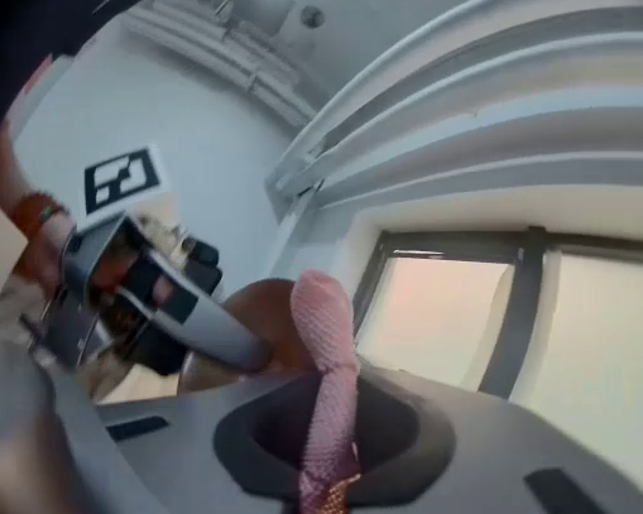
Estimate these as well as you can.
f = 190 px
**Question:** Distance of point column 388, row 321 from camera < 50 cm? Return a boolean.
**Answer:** False

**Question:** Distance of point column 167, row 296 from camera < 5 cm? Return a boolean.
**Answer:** False

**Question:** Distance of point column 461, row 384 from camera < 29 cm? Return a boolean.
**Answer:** False

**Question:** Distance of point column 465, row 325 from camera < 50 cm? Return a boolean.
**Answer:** False

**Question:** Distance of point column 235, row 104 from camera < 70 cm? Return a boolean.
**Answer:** False

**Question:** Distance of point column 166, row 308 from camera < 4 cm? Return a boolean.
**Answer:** False

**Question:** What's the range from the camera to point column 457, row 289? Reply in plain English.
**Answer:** 77.2 cm.

